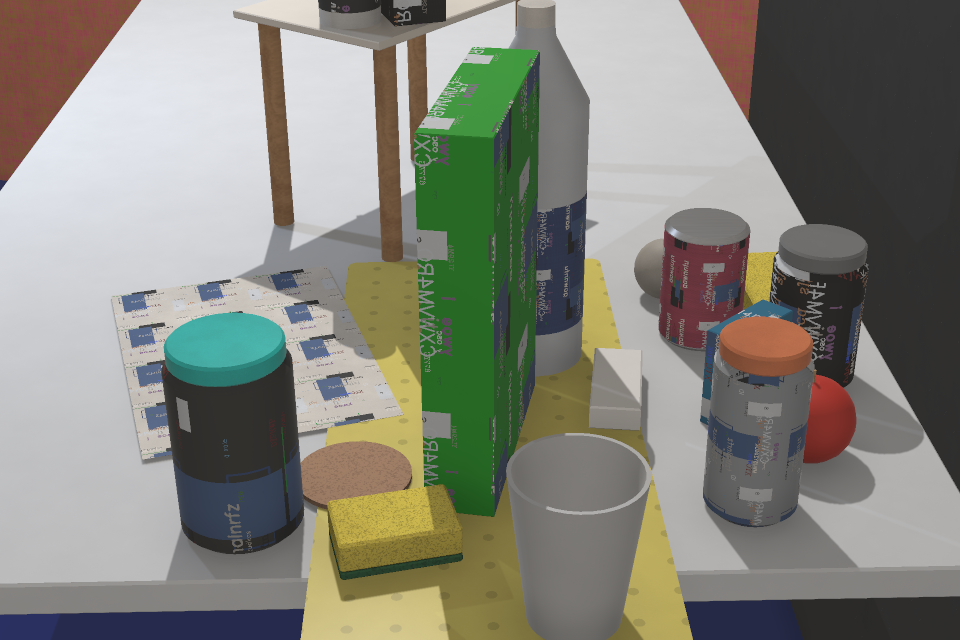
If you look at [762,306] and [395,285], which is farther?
[395,285]

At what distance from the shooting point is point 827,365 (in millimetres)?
1139

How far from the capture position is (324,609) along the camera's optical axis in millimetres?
914

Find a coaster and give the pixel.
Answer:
(353, 472)

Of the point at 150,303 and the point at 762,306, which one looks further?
the point at 150,303

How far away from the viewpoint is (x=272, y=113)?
4.623 feet

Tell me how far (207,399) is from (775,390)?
0.380 metres

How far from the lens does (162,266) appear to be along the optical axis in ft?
4.553

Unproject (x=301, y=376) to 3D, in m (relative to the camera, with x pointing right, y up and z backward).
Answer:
(-0.153, -0.048, -1.186)

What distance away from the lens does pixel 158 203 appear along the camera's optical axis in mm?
1531

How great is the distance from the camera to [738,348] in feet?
3.087

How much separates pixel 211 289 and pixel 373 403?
0.273 meters

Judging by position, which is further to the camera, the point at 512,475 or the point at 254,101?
the point at 254,101

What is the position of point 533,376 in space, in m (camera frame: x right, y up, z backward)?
(0.045, -0.047, -1.155)

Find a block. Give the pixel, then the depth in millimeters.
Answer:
[616,389], 1123 millimeters

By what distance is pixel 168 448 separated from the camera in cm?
108.7

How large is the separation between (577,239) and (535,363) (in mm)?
114

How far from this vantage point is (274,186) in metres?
1.448

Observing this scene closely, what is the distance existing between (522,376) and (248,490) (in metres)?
0.251
